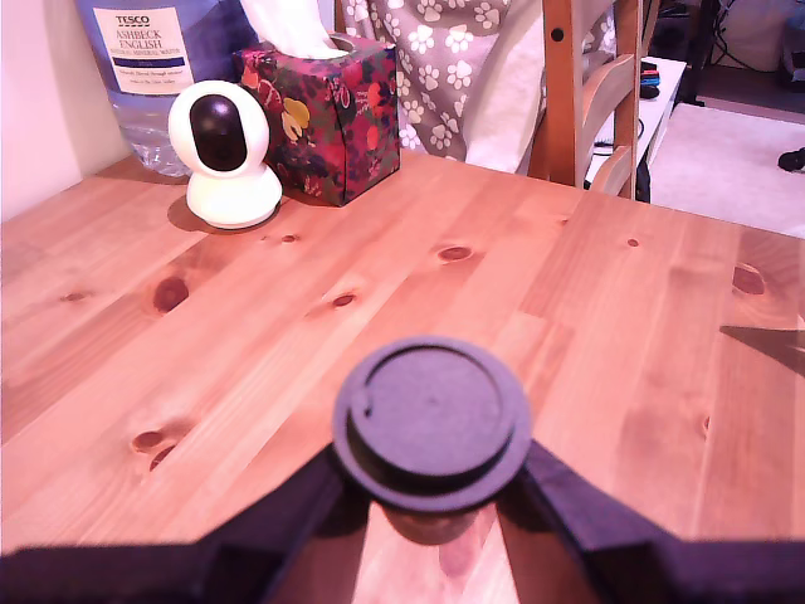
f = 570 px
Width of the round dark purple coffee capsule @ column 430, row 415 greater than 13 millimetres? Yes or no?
yes
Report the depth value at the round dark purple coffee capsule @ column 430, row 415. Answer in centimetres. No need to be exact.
I'd say 9 centimetres.
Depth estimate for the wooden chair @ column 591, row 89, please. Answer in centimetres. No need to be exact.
Depth: 65 centimetres.
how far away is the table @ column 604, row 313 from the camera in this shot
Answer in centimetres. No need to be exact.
Looks like 42 centimetres.
